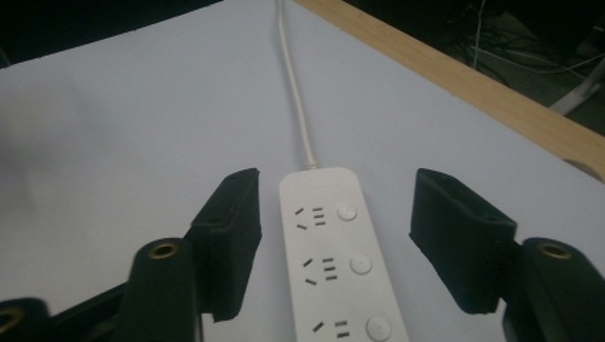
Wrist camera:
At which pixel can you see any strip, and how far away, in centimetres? (x=336, y=271), 21 centimeters
